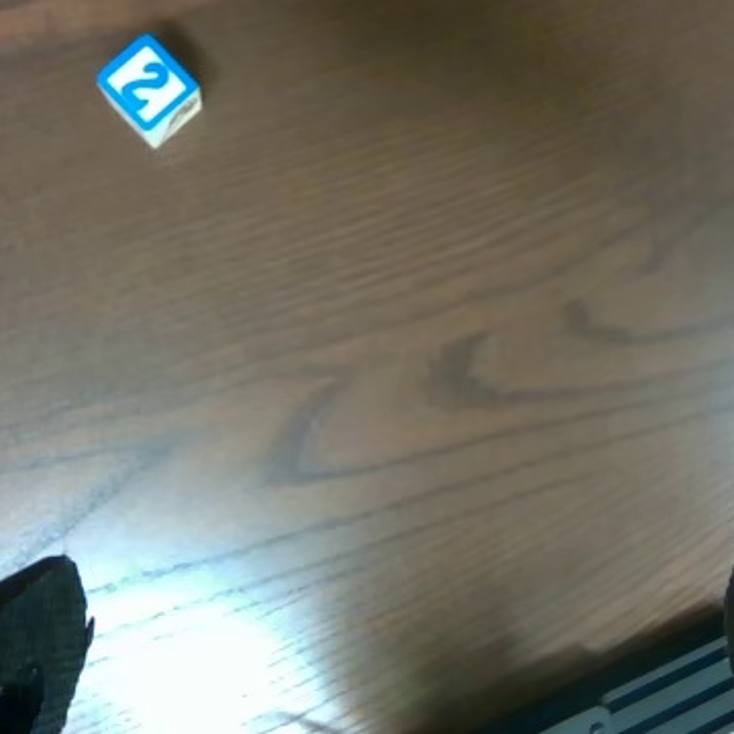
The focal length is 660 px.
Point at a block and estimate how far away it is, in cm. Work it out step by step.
Position in the image: (145, 82)
Opposite edges: (123, 115), (179, 64)
Apparent size = √((179 − 123)² + (115 − 64)²) = 76 px
True size ≈ 3.1 cm
Depth = focal length × true size ÷ apparent size = 660 × 3.1 ÷ 76 = 26.9 cm
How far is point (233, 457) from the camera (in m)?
0.32
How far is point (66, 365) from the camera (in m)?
0.30
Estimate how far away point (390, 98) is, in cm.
32.2
